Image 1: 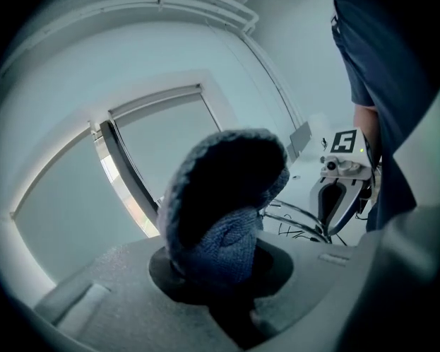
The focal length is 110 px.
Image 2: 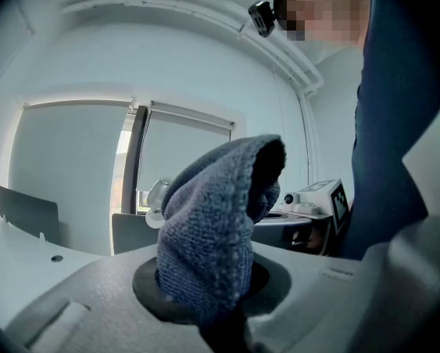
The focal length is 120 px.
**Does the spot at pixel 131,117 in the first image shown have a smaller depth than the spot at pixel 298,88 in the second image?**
Yes.

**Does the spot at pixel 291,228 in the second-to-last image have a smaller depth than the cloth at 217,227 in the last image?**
No.

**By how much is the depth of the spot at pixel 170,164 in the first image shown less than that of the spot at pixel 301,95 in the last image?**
822 millimeters.

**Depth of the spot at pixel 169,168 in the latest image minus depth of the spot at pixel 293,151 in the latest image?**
-425 millimeters.

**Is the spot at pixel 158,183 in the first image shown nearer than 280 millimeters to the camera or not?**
No.

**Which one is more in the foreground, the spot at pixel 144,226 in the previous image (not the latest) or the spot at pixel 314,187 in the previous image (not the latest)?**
The spot at pixel 314,187 in the previous image (not the latest).

